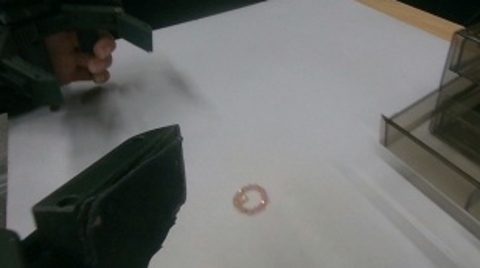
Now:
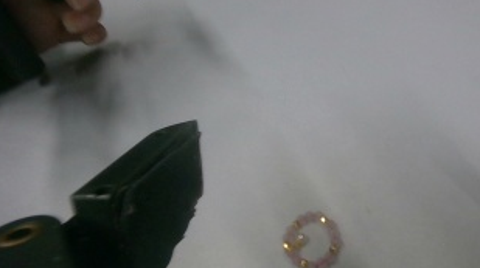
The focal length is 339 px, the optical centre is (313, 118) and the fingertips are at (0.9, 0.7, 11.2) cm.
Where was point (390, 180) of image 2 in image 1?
[301, 167]
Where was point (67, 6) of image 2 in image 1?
[93, 56]
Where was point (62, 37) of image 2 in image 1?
[76, 77]
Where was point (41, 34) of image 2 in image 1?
[62, 73]
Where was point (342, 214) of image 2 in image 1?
[270, 185]
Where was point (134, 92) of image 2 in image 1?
[130, 115]
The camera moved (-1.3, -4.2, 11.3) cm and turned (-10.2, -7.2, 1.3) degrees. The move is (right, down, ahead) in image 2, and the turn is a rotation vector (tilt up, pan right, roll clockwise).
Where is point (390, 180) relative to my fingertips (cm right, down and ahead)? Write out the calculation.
Same point in image 1: (301, 167)
Lens distortion: small
Without the rotation = (301, 167) rotated by (10.2, 7.2, -1.3) degrees = (344, 106)
Parallax in y = 106 - 180 = -74 px
Pixels from centre = 106 - 118 = -12 px
Depth = (focal length × move down - pixels from centre × move ahead) / parallax = (339 × (-4.2) - (-12) × 11.3) / (-74) = (-1423.8 - (-135.6)) / (-74) = -1288.2 / (-74) = 17.4 cm
Right of the camera = (x - centre x) × depth / focal length = (390 - 313) × 17.4 / 339 = 4.0 cm
Down from the camera = (y - centre y) × depth / focal length = (180 - 118) × 17.4 / 339 = 3.2 cm
From the fingertips = (right, down, depth) - fingertips = (4.0, 3.2, 17.4) - (0.9, 0.7, 11.2) = (3.1, 2.5, 6.2) cm
Between the fingers? no
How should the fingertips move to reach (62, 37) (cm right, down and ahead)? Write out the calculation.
Same point in image 1: (76, 77)
Lens distortion: small
Without the rotation = (76, 77) rotated by (10.2, 7.2, -1.3) degrees = (126, 24)
Parallax in x = 126 - 62 = 64 px
Pixels from centre = 126 - 313 = -187 px
Depth = (focal length × move right - pixels from centre × move ahead) / parallax = (339 × (-1.3) - (-187) × 11.3) / 64 = (-440.7 - (-2113.1)) / 64 = 1672.4 / 64 = 26.1 cm
Right of the camera ≈ -19.5 cm
Down from the camera ≈ -6.3 cm
From the fingertips = (right, down, depth) - fingertips = (-19.5, -6.3, 26.1) - (0.9, 0.7, 11.2) = (-20.4, -7.0, 14.9) cm
Between the fingers? no
